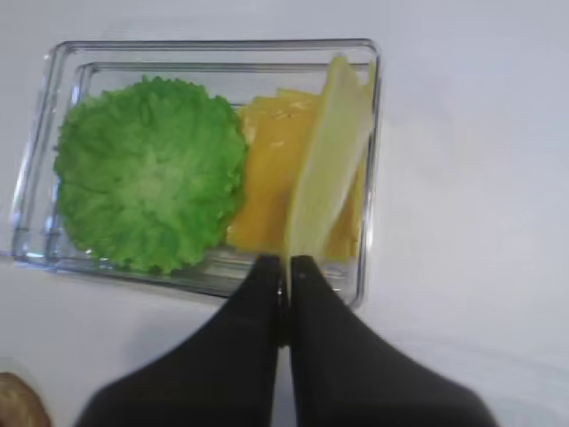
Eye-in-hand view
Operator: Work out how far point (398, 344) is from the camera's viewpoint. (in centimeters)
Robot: Approx. 24.8 centimeters.
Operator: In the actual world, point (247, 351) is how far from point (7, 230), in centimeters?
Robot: Approx. 32.1 centimeters.
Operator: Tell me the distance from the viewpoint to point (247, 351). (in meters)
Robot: Approx. 0.070 meters.
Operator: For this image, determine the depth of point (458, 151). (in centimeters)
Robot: Approx. 25.9 centimeters.
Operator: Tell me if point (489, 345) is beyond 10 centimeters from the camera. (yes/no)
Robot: Yes.
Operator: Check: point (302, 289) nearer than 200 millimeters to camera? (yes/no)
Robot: Yes.
